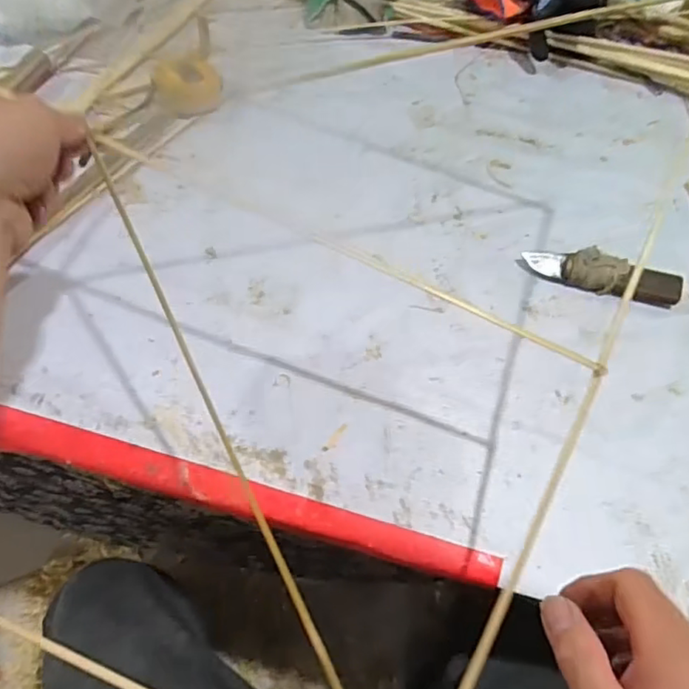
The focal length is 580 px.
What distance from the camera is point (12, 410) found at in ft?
1.505

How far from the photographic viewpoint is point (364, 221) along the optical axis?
59.7cm

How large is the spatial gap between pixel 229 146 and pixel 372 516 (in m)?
0.428

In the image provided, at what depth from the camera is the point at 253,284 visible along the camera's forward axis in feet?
1.795

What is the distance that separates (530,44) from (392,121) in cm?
23.3

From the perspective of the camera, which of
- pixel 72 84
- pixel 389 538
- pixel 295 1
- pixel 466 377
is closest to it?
pixel 389 538

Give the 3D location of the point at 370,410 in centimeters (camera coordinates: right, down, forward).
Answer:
(2.1, 5.5, 48.1)

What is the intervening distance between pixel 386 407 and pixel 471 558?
0.134 m

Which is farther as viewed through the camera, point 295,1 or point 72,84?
point 295,1

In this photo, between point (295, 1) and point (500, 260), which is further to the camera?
point (295, 1)

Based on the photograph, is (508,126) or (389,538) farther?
(508,126)

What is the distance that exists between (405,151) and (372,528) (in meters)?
0.429

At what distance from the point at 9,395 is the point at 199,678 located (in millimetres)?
311

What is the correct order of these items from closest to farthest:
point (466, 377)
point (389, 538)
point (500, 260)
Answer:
point (389, 538) < point (466, 377) < point (500, 260)

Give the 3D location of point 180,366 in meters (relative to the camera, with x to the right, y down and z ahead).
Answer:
(-0.140, 0.019, 0.494)

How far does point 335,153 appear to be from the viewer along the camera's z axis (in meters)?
0.647

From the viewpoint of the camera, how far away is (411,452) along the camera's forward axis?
18.31 inches

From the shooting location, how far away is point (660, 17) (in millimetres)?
795

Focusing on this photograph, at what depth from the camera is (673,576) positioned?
42.7 cm

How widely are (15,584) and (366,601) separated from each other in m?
0.663

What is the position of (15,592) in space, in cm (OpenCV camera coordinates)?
(-61.8, 46.6, 108.1)

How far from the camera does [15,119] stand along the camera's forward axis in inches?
11.41

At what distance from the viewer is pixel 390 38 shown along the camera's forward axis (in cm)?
78.3
